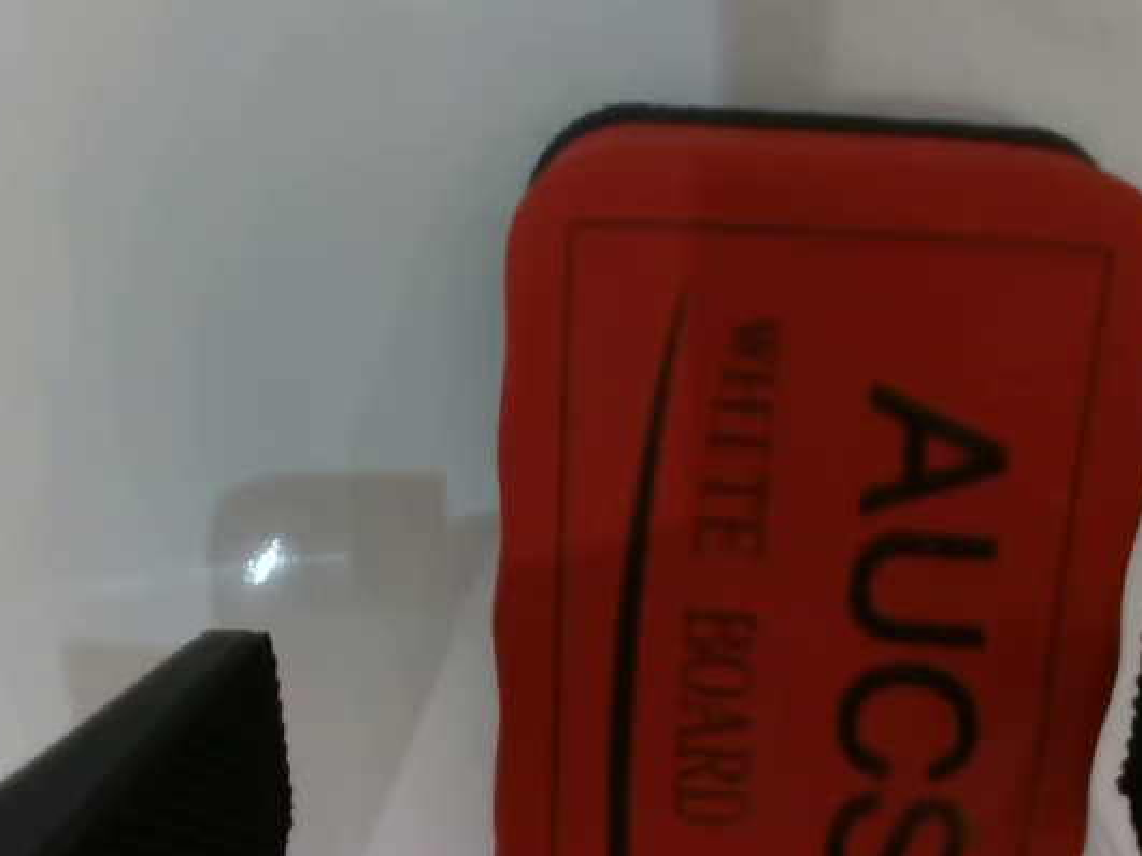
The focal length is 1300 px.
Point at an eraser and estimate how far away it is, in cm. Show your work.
Location: (826, 476)
Edge pixels: (499, 478), (1141, 511)
Size in pixels = √((1141 − 499)² + (511 − 478)²) = 643 px
Real size ≈ 5.4 cm
Depth = focal length × real size / size in pixels = 1300 × 5.4 / 643 = 10.9 cm
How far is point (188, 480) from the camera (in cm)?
13.0
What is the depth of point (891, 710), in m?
0.115
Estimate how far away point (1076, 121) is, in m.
0.119
